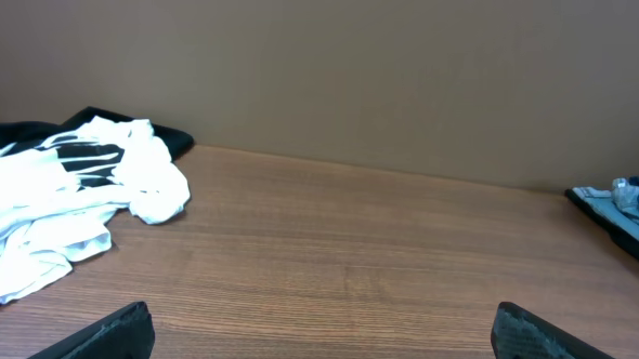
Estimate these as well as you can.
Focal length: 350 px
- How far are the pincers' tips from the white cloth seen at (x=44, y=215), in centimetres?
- 36.0 cm
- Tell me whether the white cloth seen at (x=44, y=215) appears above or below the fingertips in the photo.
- above
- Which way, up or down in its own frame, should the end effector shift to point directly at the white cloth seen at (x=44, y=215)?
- down
